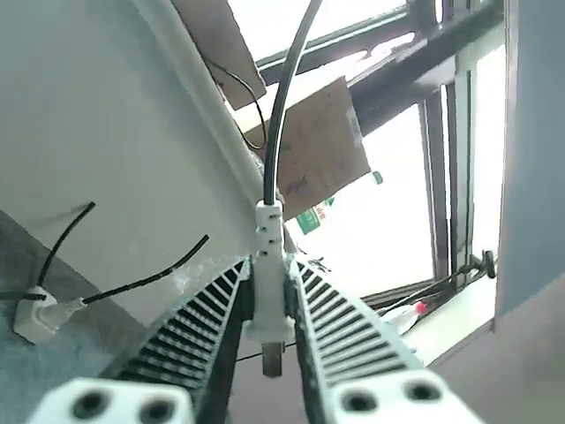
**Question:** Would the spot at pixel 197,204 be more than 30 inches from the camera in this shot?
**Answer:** No

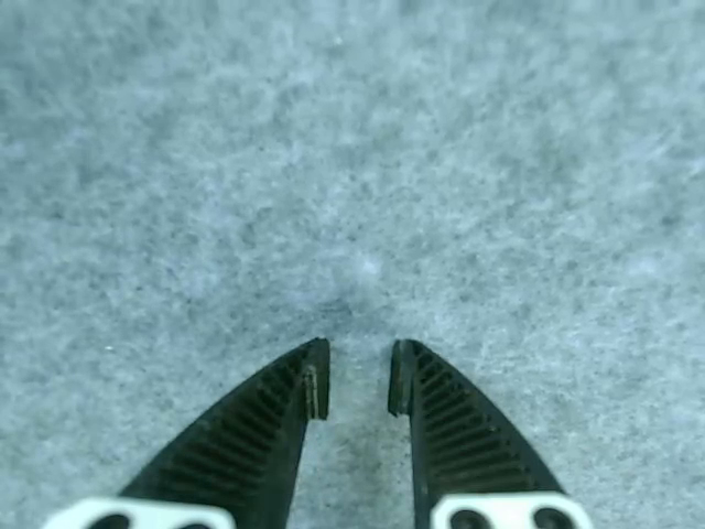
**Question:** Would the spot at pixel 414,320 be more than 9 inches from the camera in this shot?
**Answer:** No

